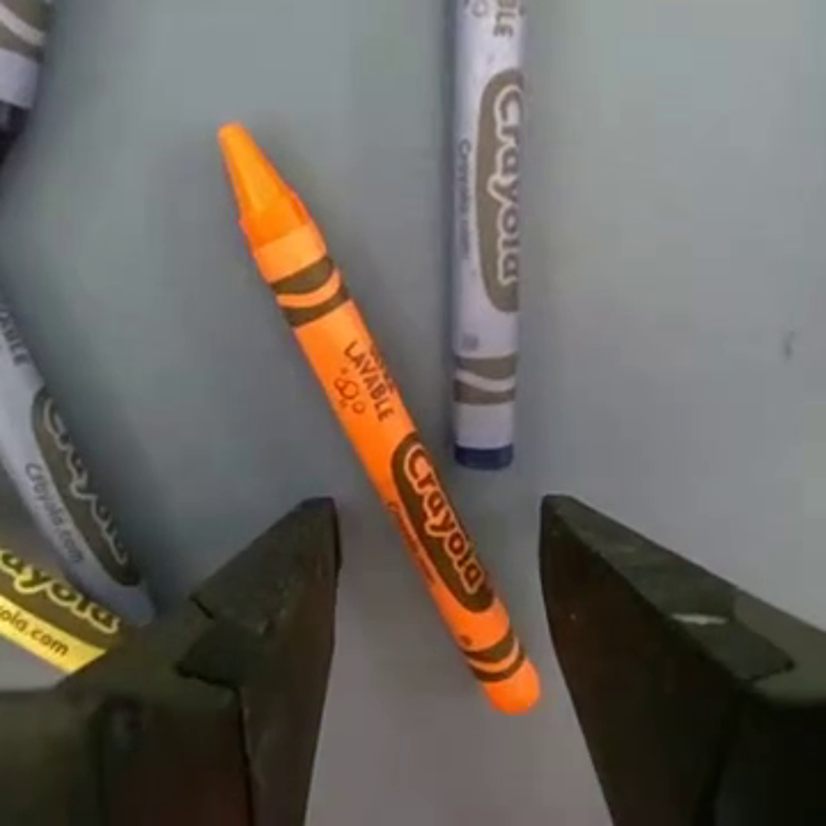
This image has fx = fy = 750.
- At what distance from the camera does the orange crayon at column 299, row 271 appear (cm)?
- around 9.0 centimetres
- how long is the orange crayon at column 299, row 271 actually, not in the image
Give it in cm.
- around 9.0 centimetres
